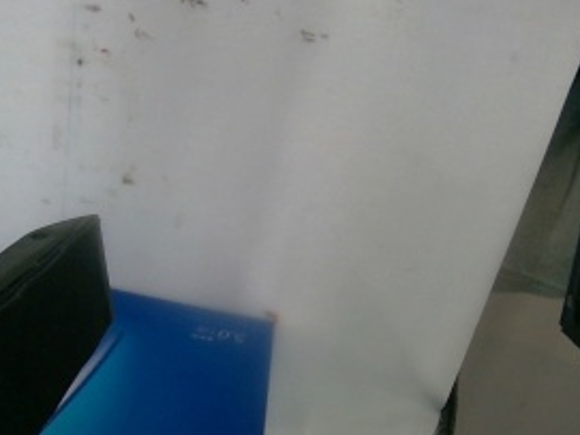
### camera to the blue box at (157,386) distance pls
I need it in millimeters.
248 mm.

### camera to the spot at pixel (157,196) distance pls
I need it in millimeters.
304 mm.

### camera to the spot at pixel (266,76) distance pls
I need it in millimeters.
279 mm.

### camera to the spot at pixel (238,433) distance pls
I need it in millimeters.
231 mm.

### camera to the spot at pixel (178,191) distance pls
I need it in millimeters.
303 mm.

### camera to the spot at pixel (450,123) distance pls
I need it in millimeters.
287 mm.

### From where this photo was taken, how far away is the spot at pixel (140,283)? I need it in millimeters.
325 mm.

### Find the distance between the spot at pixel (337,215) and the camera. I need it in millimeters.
307 mm.

